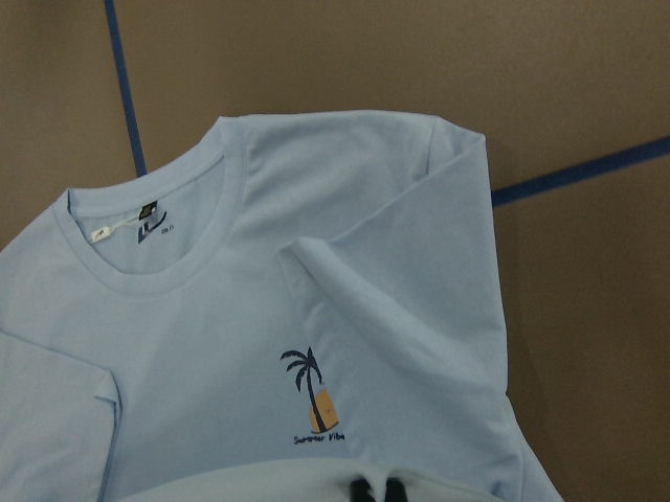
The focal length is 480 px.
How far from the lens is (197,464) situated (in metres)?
0.36

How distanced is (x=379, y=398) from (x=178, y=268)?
18.3cm

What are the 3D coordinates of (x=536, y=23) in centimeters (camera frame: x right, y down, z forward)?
(12.5, -14.2, 30.2)

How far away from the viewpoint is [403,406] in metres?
0.29

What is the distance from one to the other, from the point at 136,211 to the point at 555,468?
13.66 inches

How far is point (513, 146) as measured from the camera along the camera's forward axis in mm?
302

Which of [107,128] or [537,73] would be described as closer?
[537,73]

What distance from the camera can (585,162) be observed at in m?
0.29

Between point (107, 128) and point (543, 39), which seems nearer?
point (543, 39)

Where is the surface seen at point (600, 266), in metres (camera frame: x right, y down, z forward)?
(0.153, 0.010, 0.280)

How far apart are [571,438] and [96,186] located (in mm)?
401

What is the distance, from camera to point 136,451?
1.234 feet

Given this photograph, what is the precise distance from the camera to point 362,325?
30.2cm

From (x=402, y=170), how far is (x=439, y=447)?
17.2 cm

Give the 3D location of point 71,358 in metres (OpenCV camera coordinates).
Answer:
(-0.219, 0.090, 0.401)

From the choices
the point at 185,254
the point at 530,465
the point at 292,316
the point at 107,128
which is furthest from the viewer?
the point at 107,128

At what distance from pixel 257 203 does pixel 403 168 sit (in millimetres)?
110

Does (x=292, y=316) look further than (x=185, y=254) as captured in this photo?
No

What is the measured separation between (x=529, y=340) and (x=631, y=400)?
0.06m

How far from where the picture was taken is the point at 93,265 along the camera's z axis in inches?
15.72

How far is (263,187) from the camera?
352 millimetres

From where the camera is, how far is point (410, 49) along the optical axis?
0.33 meters

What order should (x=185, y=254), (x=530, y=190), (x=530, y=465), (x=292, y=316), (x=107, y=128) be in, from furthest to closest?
(x=107, y=128), (x=185, y=254), (x=292, y=316), (x=530, y=190), (x=530, y=465)
